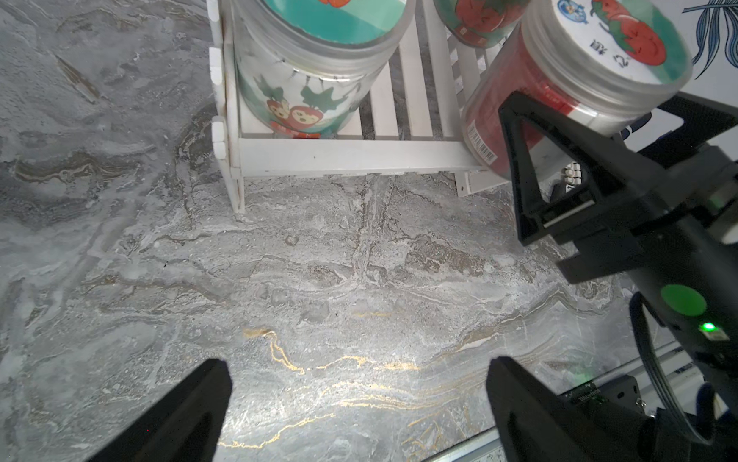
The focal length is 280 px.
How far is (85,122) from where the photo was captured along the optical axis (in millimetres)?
247

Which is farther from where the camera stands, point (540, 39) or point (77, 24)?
point (77, 24)

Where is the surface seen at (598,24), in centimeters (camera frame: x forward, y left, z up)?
(15.0, -12.2, 10.3)

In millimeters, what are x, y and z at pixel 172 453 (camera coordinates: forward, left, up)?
(73, 50, -53)

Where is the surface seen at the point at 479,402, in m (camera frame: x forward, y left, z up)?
(0.368, -0.136, -0.197)

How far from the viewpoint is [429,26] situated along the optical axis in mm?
236

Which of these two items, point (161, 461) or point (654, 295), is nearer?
point (161, 461)

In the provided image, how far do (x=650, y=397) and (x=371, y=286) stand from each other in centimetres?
50.2

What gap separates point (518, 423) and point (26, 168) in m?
0.379

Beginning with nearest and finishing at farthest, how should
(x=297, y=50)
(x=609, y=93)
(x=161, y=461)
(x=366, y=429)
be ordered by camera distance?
(x=161, y=461) < (x=297, y=50) < (x=609, y=93) < (x=366, y=429)

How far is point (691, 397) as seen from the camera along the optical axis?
0.519m

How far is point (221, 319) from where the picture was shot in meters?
0.273

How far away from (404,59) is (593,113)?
13.7 cm

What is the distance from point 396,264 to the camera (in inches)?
13.70

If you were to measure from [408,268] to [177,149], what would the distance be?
10.96 inches

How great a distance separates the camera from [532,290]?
423mm

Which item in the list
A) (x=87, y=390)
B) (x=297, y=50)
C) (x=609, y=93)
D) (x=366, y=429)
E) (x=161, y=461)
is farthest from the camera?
(x=366, y=429)

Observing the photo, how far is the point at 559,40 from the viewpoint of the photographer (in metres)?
0.145

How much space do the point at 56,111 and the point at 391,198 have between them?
336mm

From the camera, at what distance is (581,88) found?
14.8 cm

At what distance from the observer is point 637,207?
137 mm

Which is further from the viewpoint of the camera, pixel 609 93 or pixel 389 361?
pixel 389 361

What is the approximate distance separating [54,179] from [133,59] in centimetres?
12.7
